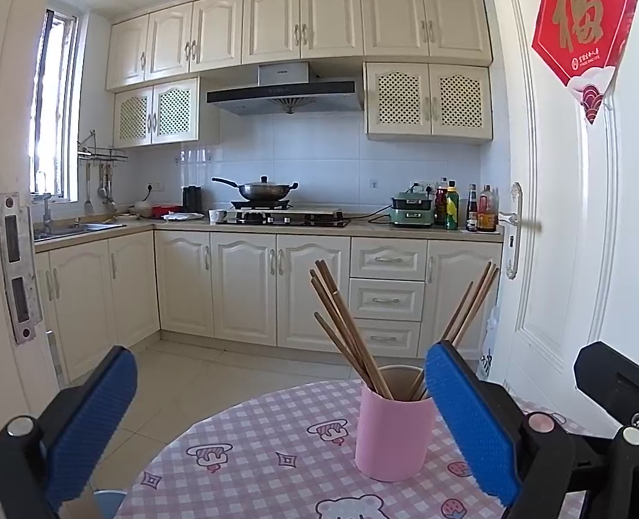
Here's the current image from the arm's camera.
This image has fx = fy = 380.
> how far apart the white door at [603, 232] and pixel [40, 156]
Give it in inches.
106.1 inches.
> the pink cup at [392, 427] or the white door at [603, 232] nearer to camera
The pink cup.
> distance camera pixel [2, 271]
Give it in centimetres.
24.6 centimetres.
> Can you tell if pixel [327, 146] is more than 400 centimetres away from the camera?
Nope.
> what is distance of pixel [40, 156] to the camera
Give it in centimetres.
185.5 centimetres.
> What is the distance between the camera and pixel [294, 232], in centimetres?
200.2 centimetres.
